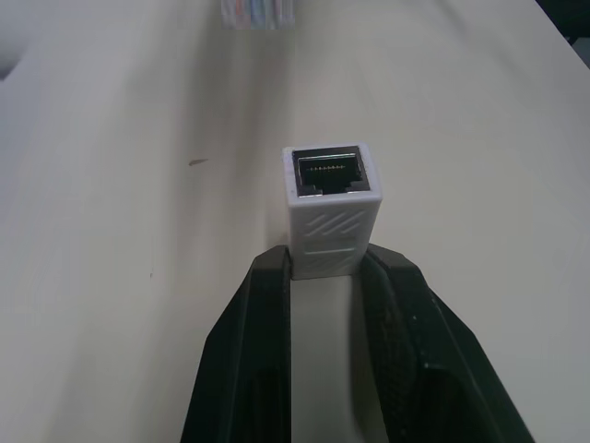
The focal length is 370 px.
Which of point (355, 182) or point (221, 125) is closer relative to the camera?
point (355, 182)

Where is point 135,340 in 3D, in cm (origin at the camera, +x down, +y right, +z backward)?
(3.0, -4.0, -9.1)

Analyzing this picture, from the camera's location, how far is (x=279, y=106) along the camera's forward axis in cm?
14.9

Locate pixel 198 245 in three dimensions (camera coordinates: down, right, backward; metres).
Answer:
(0.007, -0.028, -0.107)

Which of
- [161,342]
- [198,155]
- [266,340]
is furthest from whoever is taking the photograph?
[198,155]

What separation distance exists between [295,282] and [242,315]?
34 mm

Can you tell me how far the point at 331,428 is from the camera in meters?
0.078

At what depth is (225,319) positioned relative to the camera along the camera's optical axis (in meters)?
0.068

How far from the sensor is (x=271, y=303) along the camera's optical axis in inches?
2.71

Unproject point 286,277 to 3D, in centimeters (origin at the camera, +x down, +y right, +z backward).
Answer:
(1.2, -0.2, -7.9)

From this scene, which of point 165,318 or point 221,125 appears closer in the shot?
point 165,318

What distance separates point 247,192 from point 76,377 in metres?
0.068

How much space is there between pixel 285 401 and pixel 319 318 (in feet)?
0.107

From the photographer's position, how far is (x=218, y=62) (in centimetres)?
16.9

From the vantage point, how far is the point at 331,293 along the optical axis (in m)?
0.098

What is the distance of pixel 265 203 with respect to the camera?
116 mm

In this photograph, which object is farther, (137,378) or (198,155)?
(198,155)

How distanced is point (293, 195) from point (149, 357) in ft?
0.177

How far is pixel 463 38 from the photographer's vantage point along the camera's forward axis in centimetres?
17.9

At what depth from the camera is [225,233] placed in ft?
0.360

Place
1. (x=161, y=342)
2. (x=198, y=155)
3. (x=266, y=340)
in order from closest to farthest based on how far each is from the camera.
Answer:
(x=266, y=340)
(x=161, y=342)
(x=198, y=155)
